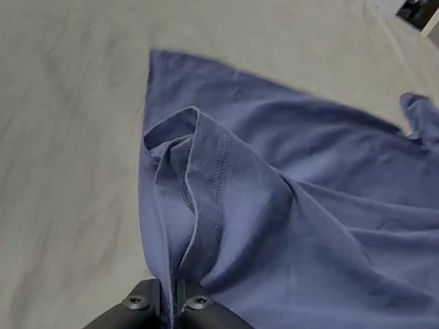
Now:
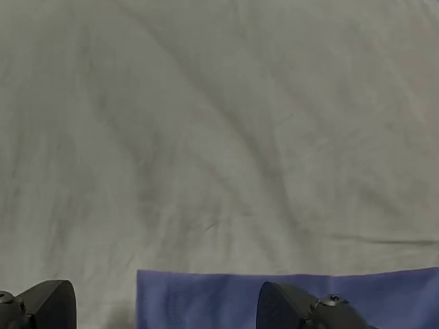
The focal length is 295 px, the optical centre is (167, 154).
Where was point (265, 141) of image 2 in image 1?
[225, 33]
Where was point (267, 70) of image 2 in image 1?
[229, 11]
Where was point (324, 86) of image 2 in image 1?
[263, 23]
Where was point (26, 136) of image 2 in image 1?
[106, 12]
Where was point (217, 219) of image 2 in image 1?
[200, 51]
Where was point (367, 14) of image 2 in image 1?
[309, 2]
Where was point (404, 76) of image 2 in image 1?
[326, 34]
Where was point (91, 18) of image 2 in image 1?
out of view
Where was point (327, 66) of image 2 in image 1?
[267, 17]
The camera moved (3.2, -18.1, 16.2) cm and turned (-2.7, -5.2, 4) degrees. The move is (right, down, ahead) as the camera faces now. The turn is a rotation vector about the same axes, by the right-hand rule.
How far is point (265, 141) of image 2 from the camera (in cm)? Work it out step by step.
In image 1: (225, 33)
Lens distortion: too large to triangulate
Depth ~ 20.1 cm
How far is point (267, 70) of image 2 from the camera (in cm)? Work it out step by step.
In image 1: (229, 11)
Lens distortion: too large to triangulate
Depth ~ 24.4 cm
